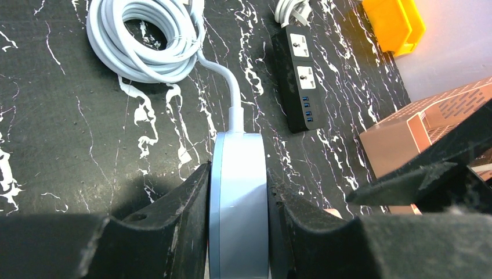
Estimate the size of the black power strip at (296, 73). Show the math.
Actual size: about 15.6 cm
Edge pixels: (288, 25), (307, 129)
Size in the image = sqrt((307 - 288)^2 + (129 - 25)^2) = 106 px
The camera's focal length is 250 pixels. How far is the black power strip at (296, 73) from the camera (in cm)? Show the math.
Distance from the camera = focal length * actual size / size in the image = 250 * 15.6 / 106 = 36.8 cm
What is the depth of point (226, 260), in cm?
11.3
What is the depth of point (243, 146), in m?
0.133
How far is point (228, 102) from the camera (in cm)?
33.0
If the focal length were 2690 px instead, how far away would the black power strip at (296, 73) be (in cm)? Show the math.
Distance from the camera = focal length * actual size / size in the image = 2690 * 15.6 / 106 = 395.9 cm
